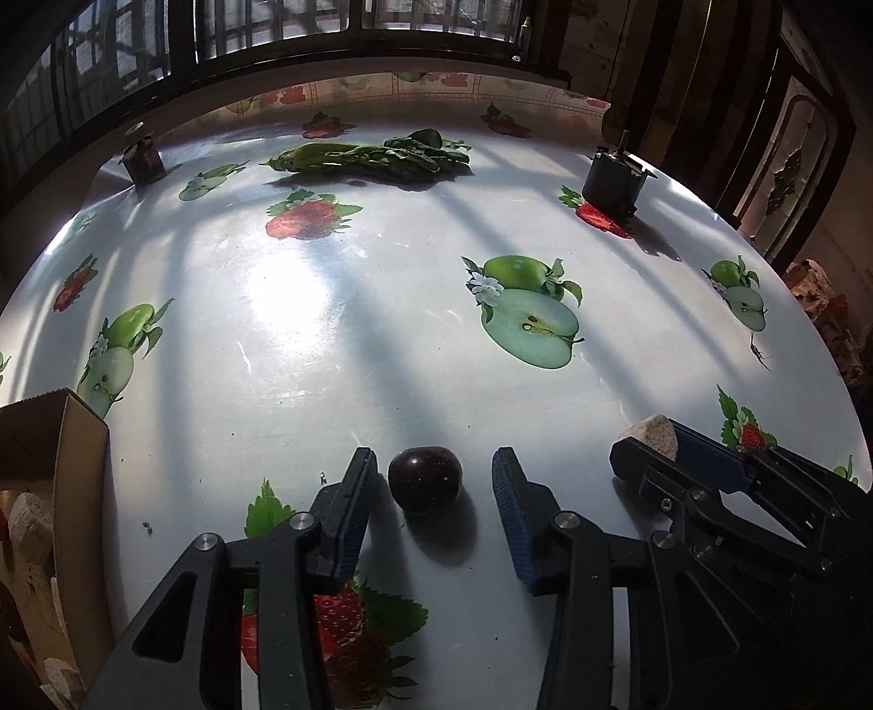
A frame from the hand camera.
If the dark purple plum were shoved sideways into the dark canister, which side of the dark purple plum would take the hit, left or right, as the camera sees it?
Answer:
Right
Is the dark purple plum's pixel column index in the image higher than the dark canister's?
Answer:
No
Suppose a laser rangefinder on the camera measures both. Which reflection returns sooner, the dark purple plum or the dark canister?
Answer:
The dark purple plum
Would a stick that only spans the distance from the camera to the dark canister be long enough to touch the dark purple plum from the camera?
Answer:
Yes
